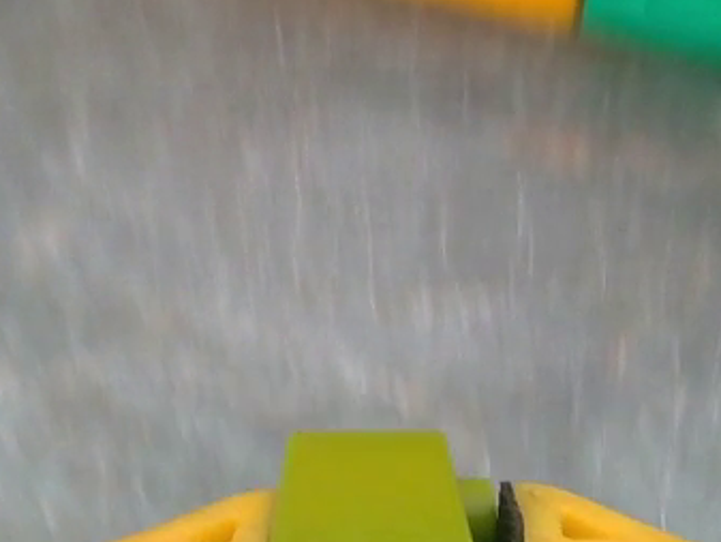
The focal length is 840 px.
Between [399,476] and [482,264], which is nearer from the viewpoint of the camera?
[399,476]

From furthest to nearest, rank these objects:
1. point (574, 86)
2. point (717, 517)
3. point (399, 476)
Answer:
1. point (574, 86)
2. point (717, 517)
3. point (399, 476)

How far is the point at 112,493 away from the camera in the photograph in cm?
25.5

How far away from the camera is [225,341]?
9.98 inches

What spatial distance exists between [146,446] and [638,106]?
0.575ft

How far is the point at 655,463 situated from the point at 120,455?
0.502ft

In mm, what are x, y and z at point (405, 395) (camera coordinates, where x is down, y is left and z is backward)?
(35, -13, -239)

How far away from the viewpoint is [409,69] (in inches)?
9.95

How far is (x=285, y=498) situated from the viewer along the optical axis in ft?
0.273

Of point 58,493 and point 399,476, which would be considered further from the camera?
point 58,493

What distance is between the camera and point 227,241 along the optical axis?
0.258 meters

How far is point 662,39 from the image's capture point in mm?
204

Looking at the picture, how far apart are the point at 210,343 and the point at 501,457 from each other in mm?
91

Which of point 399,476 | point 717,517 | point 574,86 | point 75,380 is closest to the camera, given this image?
point 399,476

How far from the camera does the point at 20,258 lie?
0.274m

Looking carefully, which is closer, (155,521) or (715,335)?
(715,335)

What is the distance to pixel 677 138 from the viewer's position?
23.1 cm

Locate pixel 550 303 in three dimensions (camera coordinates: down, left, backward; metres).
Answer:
(0.009, -0.053, -0.233)

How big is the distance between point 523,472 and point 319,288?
0.078 metres

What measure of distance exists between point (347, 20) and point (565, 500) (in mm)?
203

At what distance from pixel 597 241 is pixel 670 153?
3.3 centimetres

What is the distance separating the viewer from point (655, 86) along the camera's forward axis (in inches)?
9.23

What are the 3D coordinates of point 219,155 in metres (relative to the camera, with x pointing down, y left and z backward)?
(-0.036, 0.044, -0.263)
